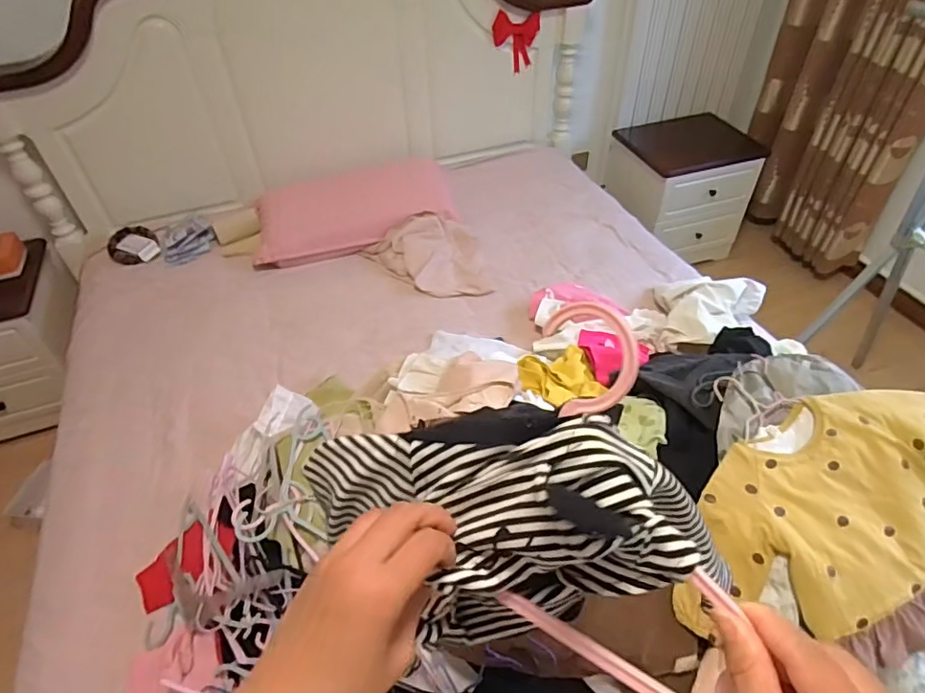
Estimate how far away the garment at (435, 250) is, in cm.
165.2
